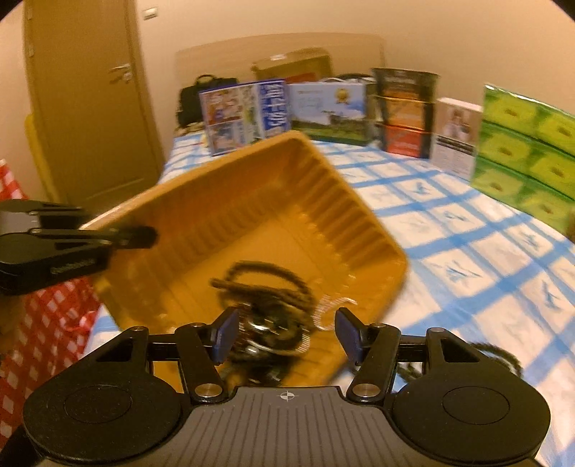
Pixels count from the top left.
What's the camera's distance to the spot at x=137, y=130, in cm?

141.7 centimetres.

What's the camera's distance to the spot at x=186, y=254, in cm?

24.9 centimetres.

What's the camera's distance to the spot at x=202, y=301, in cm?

24.1 centimetres.

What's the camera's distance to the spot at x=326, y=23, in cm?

125.1 centimetres.

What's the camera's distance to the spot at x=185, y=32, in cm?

113.4 centimetres.

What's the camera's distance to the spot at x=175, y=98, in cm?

136.7 centimetres.

